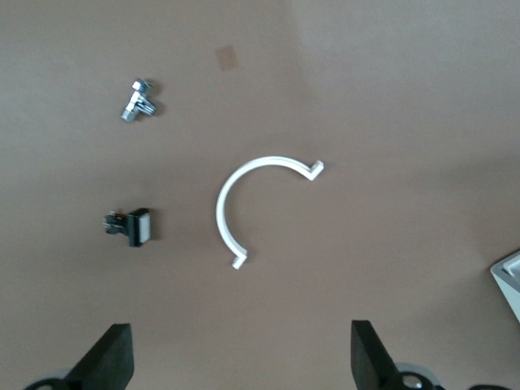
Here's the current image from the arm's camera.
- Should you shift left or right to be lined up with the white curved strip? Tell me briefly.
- My answer: right.
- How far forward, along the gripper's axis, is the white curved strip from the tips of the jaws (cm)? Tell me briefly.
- 36.0 cm ahead.
